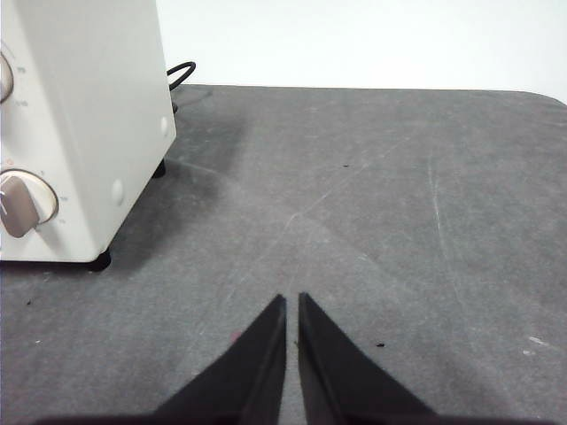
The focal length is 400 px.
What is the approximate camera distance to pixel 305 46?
2.112ft

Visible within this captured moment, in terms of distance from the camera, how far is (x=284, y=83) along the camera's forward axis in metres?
0.680

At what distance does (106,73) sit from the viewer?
0.266m

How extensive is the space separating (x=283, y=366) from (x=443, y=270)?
232 millimetres

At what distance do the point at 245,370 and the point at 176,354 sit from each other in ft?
0.595

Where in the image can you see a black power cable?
[185,76]

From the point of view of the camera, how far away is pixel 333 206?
0.378m

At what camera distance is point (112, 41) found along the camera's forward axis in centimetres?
27.4

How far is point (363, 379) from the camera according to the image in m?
0.075

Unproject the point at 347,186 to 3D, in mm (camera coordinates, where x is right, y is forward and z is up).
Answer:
(59, 410, 26)

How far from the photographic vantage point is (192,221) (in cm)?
35.3

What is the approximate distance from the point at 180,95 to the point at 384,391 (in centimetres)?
63.6

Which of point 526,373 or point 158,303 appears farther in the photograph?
point 158,303

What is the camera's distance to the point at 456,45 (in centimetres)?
63.4

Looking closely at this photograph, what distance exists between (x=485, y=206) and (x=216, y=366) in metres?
0.363

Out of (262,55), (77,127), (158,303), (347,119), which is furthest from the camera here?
(262,55)

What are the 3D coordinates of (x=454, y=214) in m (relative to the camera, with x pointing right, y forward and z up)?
(0.150, 0.369, -0.003)
